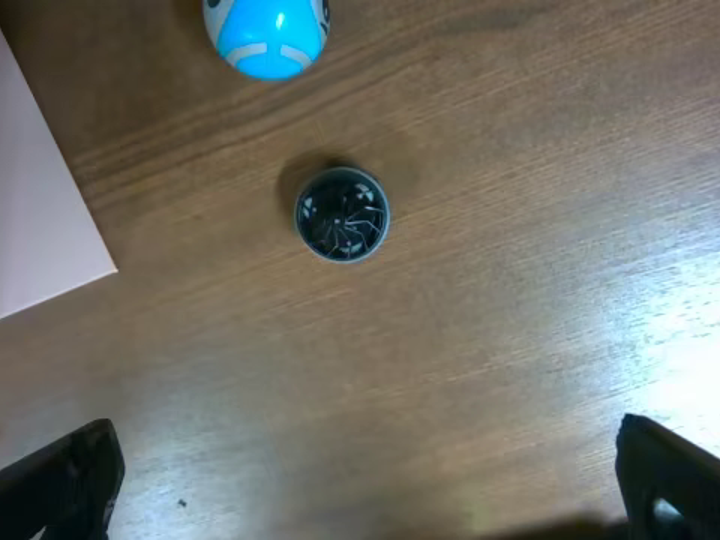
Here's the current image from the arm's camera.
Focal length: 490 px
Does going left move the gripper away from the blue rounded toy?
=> no
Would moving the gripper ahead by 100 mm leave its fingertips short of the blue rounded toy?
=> yes
